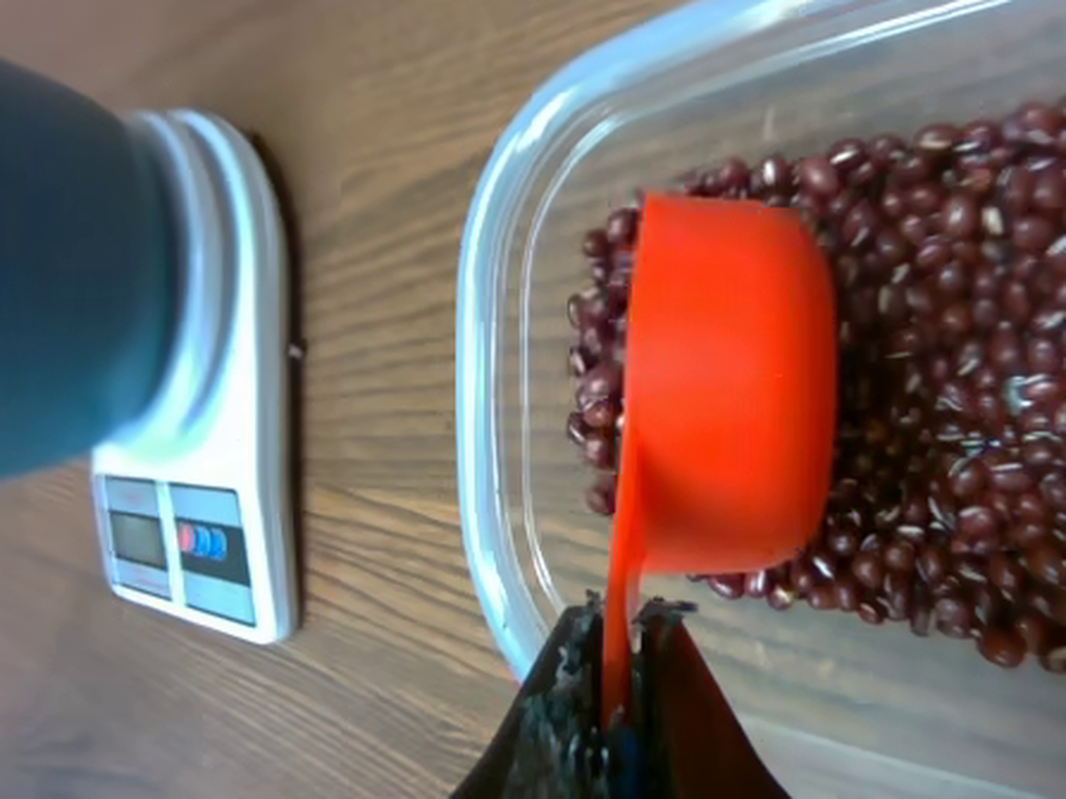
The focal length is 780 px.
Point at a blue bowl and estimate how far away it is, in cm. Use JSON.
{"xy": [29, 230], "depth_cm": 23.8}
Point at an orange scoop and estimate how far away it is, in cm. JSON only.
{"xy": [733, 313], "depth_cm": 10.3}
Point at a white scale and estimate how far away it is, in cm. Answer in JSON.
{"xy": [194, 466], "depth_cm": 31.8}
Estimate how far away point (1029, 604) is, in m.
0.128
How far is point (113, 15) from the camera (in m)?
0.446
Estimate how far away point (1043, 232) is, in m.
0.123
